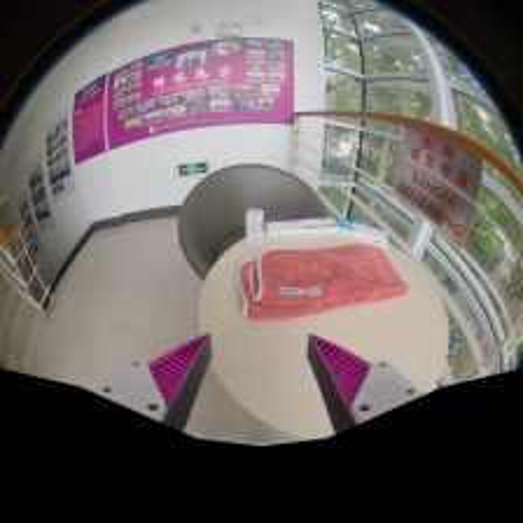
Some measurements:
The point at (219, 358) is 0.0 inches above the work surface.
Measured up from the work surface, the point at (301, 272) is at 0.7 inches.
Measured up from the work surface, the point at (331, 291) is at 1.0 inches.
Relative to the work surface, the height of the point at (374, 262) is 1.0 inches.
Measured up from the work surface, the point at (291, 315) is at 0.0 inches.
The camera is 12.0 inches above the work surface.
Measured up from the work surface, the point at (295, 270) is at 0.8 inches.
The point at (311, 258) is 0.7 inches above the work surface.
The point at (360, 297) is 0.6 inches above the work surface.
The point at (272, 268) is 0.8 inches above the work surface.
